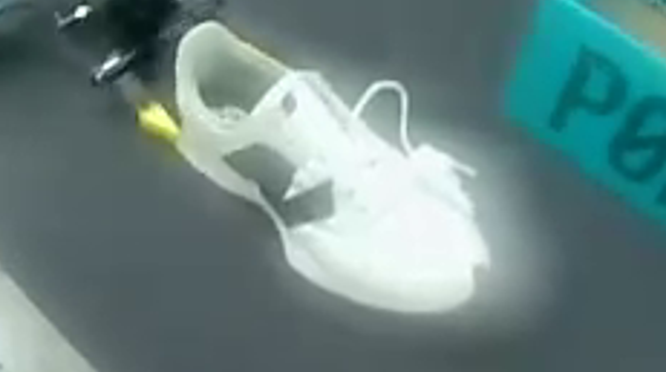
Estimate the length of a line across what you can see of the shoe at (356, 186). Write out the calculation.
True span ≈ 28.1 cm
Opposite edges: (200, 26), (465, 298)
Span in the image = √((465 - 200)² + (298 - 26)²) = 380 px
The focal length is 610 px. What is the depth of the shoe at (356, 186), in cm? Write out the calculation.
Depth = focal length × true span / span in the image = 610 × 28.1 / 380 = 45.1 cm
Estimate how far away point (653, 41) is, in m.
0.59
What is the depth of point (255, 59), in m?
0.46
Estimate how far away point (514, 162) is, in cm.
52.2
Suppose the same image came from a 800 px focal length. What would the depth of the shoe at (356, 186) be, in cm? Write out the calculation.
Depth = focal length × true span / span in the image = 800 × 28.1 / 380 = 59.2 cm
